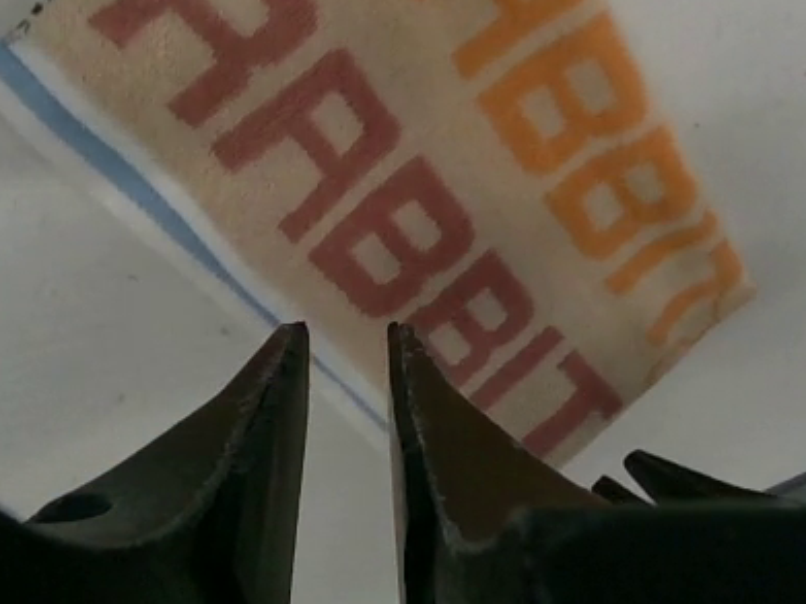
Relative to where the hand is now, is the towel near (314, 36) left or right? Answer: left
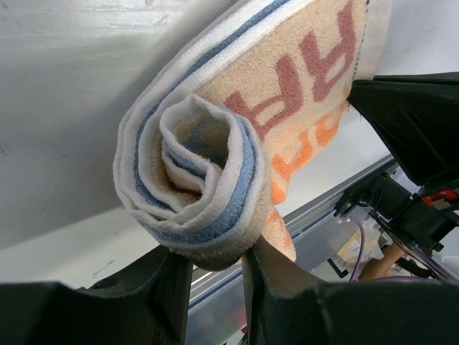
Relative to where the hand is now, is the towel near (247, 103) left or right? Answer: right
